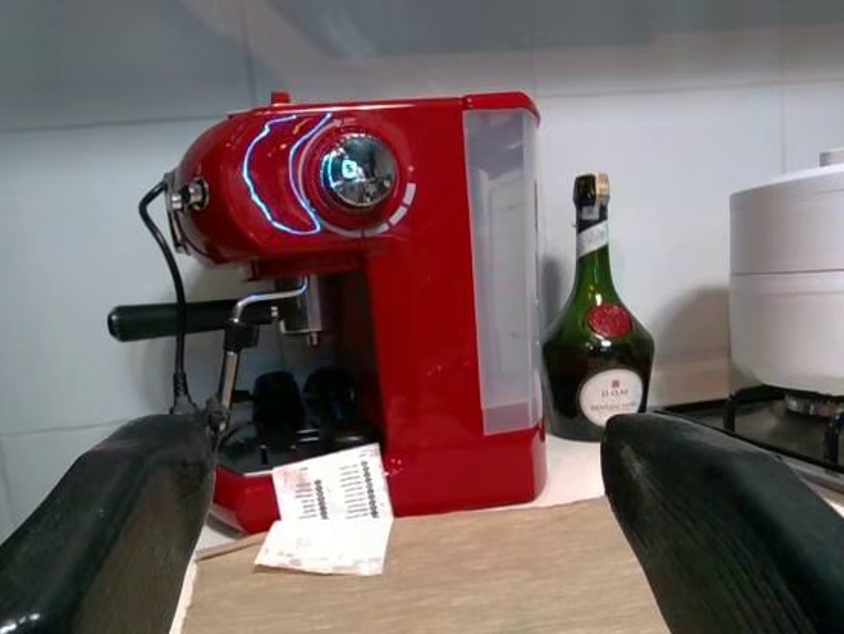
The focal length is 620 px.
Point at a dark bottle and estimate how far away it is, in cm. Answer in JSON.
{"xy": [597, 343], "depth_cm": 54.0}
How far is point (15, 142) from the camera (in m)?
0.55
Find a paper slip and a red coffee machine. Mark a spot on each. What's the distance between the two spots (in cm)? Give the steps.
Paper slip: pixel (328, 509), depth: about 39.8 cm
Red coffee machine: pixel (372, 290), depth: about 40.4 cm
Gap across the image: about 14.5 cm
Depth gap = 40.4 - 39.8 = 0.6 cm
Straight-line distance = sqrt(gap across the image^2 + depth gap^2) = sqrt(14.5^2 + 0.6^2) = 14.5 cm
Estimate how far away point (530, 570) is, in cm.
32.9
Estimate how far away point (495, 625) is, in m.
0.28
